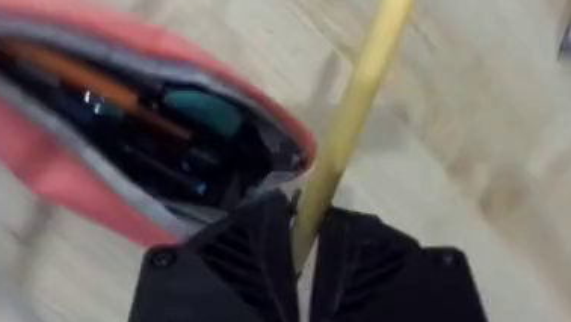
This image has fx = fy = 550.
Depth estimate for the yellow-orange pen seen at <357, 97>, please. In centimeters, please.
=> 18.6 centimeters
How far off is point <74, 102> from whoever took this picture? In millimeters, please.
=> 287 millimeters
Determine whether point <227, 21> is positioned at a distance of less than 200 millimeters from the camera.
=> no
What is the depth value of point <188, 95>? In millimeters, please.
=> 290 millimeters
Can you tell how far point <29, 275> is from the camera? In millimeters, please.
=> 322 millimeters
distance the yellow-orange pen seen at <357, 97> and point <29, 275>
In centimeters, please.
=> 23.6 centimeters
